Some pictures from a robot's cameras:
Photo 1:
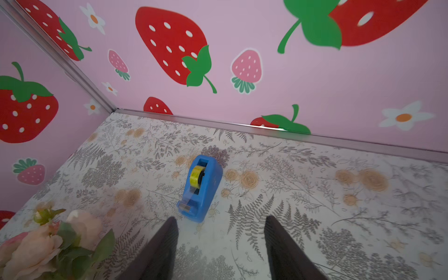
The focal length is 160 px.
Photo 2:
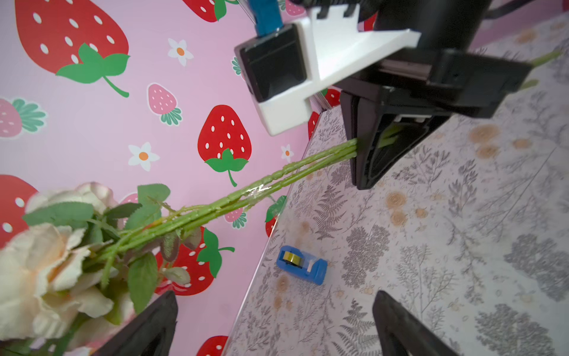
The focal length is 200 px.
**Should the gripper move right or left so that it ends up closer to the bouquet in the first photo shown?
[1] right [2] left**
[2] left

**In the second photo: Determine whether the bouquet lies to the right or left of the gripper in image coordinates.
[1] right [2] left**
[2] left

